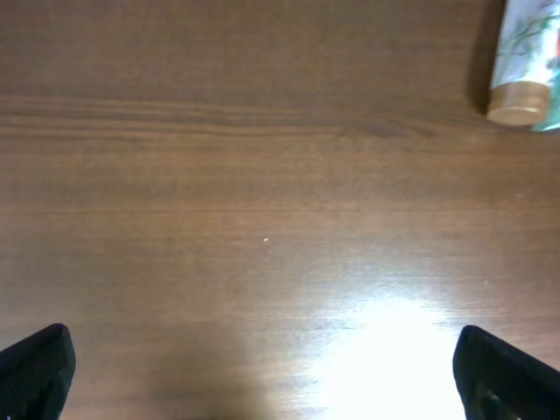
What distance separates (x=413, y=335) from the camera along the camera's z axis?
0.40 meters

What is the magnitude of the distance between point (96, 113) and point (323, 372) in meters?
0.34

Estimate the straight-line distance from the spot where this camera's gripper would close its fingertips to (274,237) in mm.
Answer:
280

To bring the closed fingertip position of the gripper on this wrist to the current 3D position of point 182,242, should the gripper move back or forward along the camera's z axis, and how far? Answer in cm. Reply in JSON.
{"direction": "forward", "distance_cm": 26.6}

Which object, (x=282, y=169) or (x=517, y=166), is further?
(x=517, y=166)

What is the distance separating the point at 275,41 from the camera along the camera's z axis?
365 mm

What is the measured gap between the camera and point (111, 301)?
353 mm

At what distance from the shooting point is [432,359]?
1.338ft

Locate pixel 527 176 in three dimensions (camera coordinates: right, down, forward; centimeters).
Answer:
(26.2, -3.5, 41.3)

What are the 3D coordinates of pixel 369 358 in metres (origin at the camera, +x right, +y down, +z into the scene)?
(0.092, 0.154, 0.397)

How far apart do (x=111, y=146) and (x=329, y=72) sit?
0.22 metres

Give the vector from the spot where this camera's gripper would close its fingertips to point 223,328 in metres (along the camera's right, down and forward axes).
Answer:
(-0.051, 0.082, 0.277)

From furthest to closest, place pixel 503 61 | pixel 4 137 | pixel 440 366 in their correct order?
1. pixel 440 366
2. pixel 503 61
3. pixel 4 137

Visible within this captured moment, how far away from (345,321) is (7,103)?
1.264ft

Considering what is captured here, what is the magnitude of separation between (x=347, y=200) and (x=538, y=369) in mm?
313

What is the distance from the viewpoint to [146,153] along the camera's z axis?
35.1 centimetres

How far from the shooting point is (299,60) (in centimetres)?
36.9

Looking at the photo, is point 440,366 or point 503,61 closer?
point 503,61

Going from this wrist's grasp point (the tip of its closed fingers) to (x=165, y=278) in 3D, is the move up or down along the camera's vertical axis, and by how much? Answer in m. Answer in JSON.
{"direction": "down", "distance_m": 0.031}

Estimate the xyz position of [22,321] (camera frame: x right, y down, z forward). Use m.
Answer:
(-0.243, 0.105, 0.342)

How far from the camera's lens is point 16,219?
33.6 centimetres

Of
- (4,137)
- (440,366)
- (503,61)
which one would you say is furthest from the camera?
(440,366)

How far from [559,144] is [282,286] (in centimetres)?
33.1

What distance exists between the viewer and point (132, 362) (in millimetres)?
360

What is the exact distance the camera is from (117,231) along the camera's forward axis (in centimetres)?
35.1

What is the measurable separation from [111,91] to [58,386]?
1.040ft

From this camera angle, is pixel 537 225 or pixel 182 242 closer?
pixel 182 242
